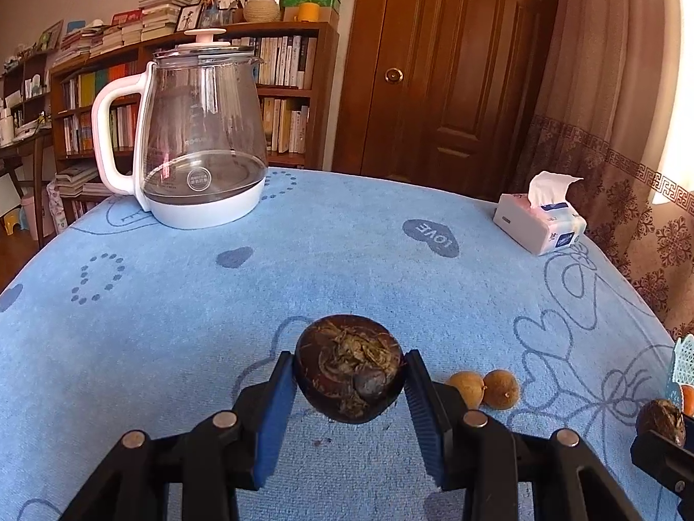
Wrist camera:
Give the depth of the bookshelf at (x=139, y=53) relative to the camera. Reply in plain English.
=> Relative to the camera, the bookshelf at (x=139, y=53) sits at a depth of 86.5 centimetres.
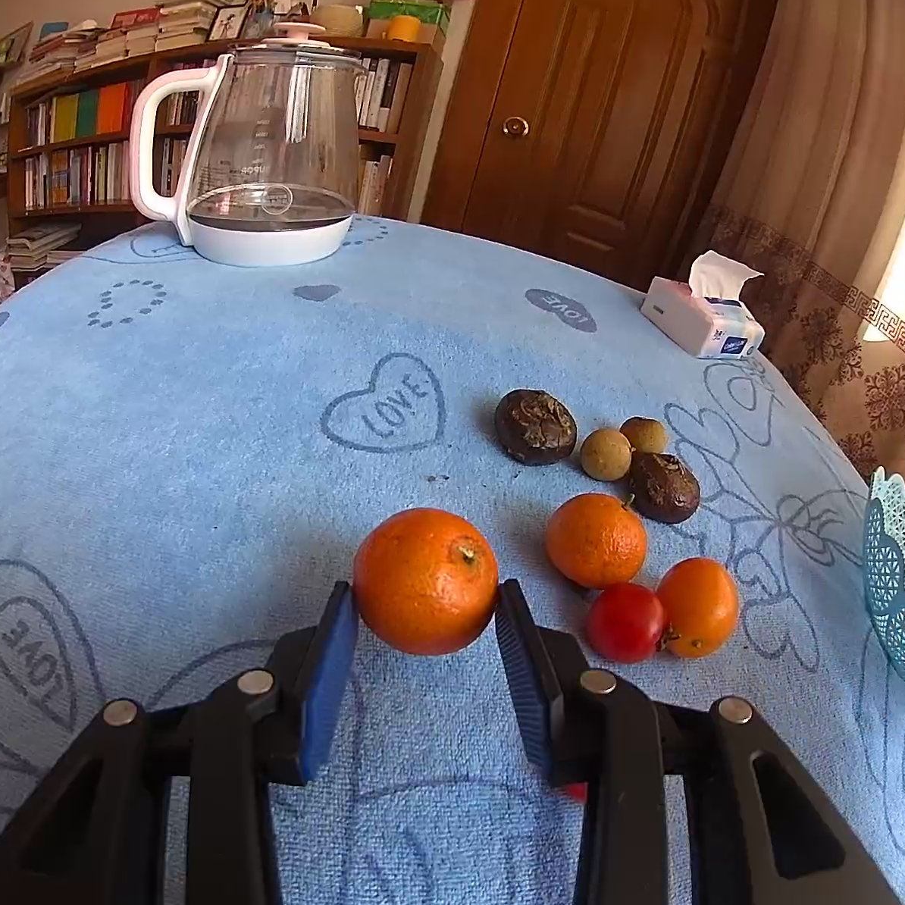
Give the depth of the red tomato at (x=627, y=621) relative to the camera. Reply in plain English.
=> Relative to the camera, the red tomato at (x=627, y=621) sits at a depth of 14.0 centimetres.
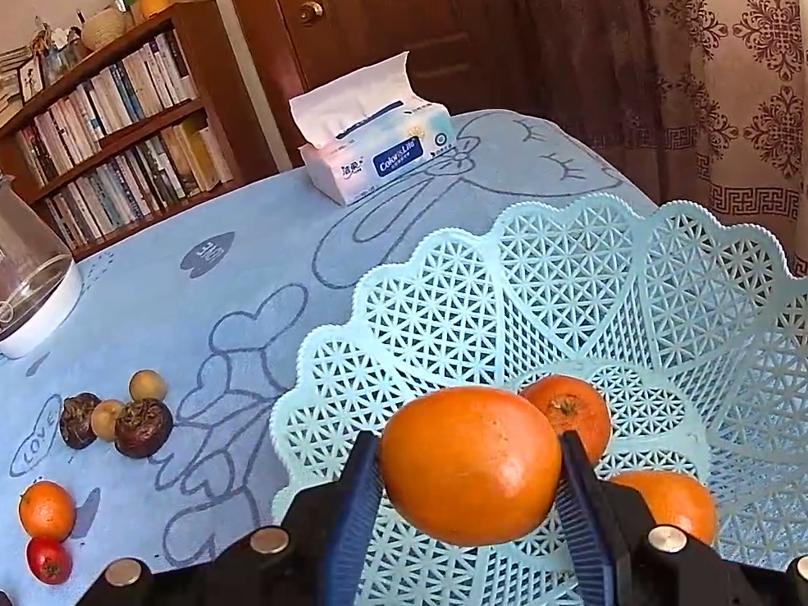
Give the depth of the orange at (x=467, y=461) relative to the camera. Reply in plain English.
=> Relative to the camera, the orange at (x=467, y=461) sits at a depth of 9.7 centimetres.
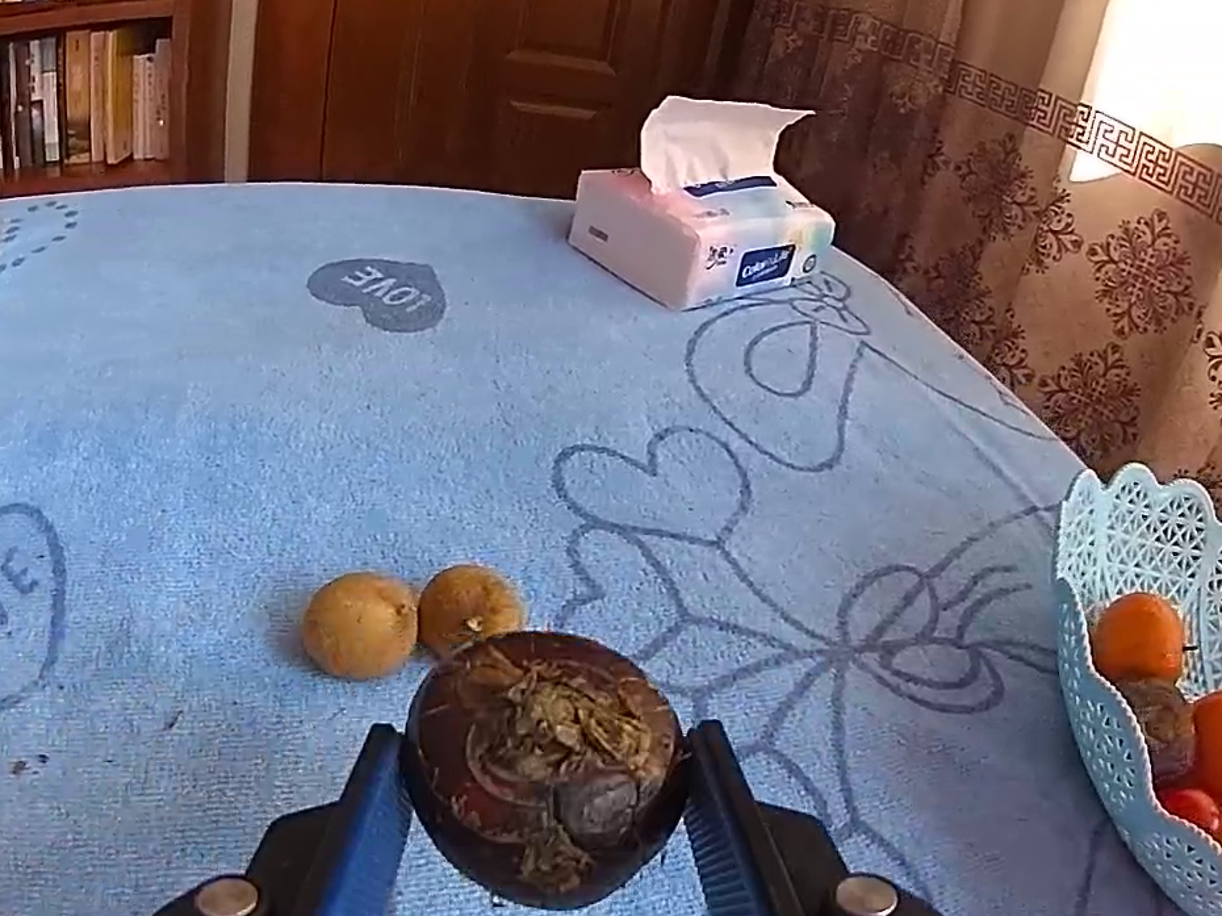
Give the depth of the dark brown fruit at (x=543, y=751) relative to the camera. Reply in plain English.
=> Relative to the camera, the dark brown fruit at (x=543, y=751) sits at a depth of 10.5 centimetres.
